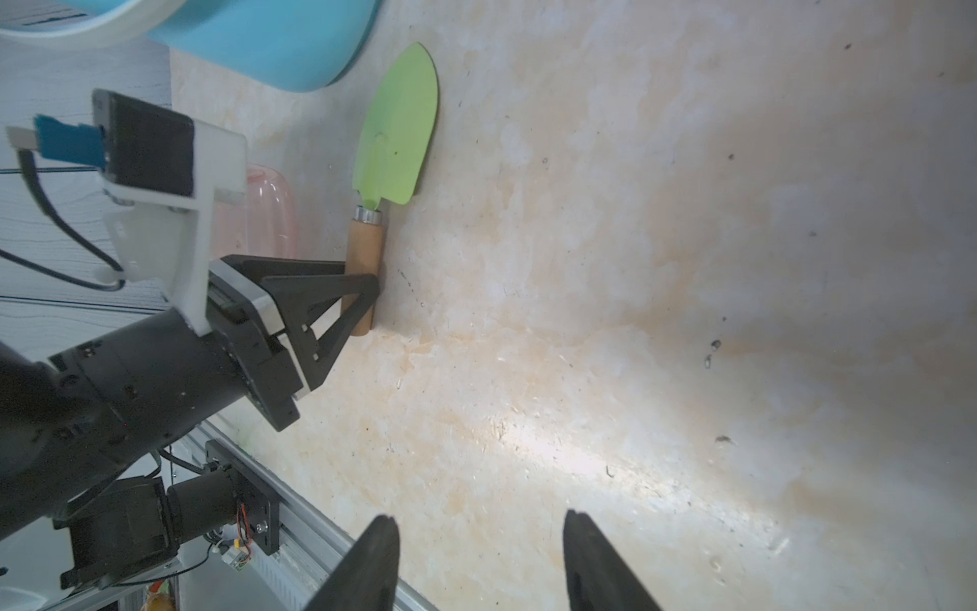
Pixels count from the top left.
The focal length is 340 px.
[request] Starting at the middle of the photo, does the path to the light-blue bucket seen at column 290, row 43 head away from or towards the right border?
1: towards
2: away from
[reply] 2
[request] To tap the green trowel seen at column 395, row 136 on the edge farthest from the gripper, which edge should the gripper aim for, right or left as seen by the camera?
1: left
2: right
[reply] 1
